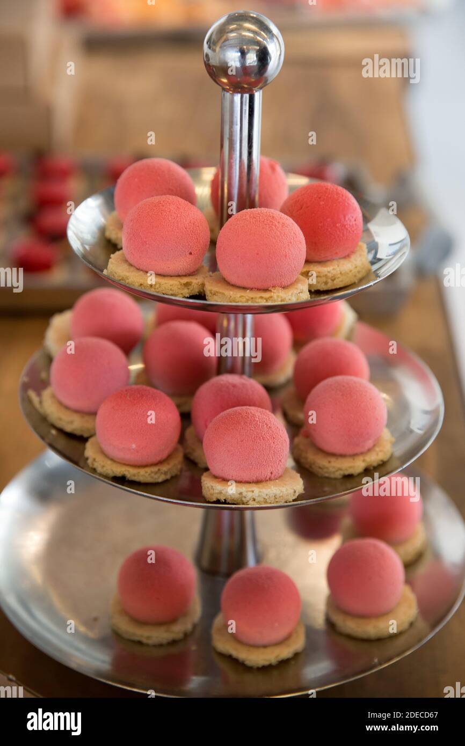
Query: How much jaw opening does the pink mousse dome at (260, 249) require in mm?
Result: 42 millimeters.
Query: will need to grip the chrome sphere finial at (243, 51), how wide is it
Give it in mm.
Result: 39 millimeters.
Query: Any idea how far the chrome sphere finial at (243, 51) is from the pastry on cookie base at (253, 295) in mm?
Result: 113 millimeters.
